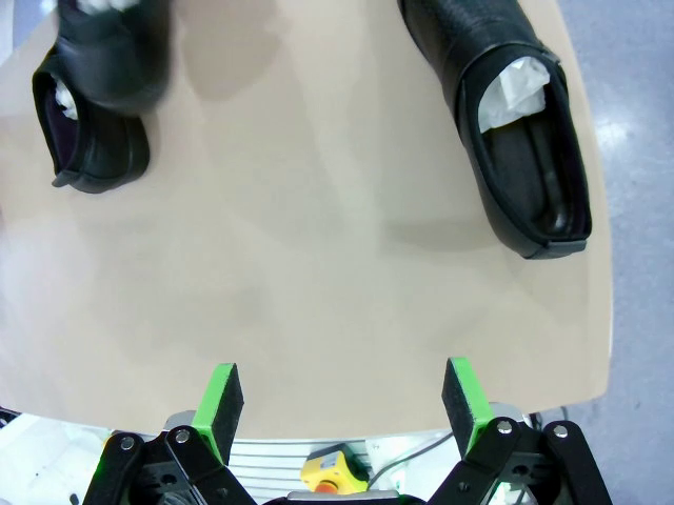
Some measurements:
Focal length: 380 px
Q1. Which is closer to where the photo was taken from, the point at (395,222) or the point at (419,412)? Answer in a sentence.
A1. Of the two, the point at (395,222) and the point at (419,412), the one nearest the camera is the point at (395,222).

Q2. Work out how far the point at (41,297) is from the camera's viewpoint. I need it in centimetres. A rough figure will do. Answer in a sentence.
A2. From the viewpoint of this photo, the point at (41,297) is 44 centimeters away.

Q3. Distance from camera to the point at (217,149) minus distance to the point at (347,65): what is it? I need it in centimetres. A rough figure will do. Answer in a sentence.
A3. The range offset of the point at (217,149) beyond the point at (347,65) is 4 centimeters.

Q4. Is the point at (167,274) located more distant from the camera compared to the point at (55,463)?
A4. no

